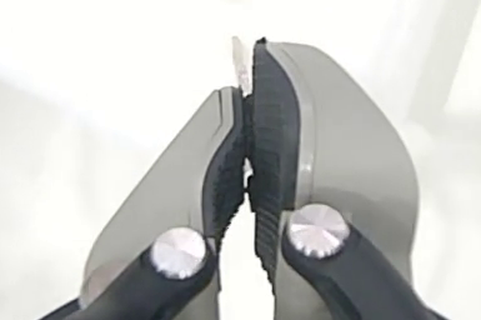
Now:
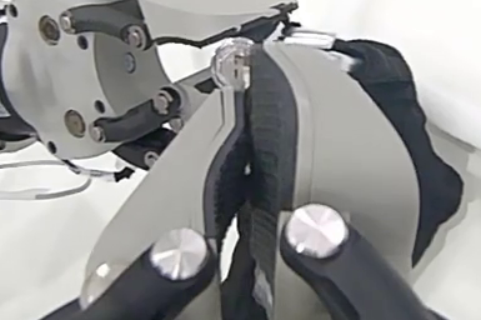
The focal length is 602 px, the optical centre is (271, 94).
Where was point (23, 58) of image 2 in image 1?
out of view
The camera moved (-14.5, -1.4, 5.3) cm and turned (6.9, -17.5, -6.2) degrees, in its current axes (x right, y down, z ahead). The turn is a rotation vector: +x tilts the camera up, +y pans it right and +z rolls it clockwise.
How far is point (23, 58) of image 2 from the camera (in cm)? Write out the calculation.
Match in image 1: out of view, so can't triangulate
Estimated depth ≈ 23.5 cm
